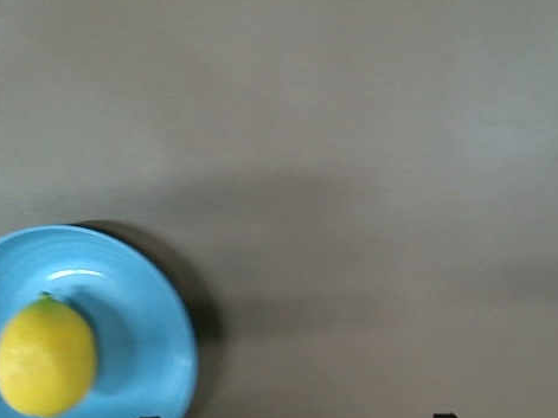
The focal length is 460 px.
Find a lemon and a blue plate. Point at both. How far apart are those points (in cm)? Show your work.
Lemon: pixel (46, 359), depth ≈ 31.3 cm
Blue plate: pixel (88, 269), depth ≈ 35.0 cm
Difference in the image plane ≈ 6.1 cm
Depth difference = 35.0 − 31.3 = 3.7 cm
Distance = √(difference in the image plane² + depth difference²) = √(6.1² + 3.7²) = 7.1 cm
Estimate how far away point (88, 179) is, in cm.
35.3
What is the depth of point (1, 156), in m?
0.353
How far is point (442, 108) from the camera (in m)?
0.329
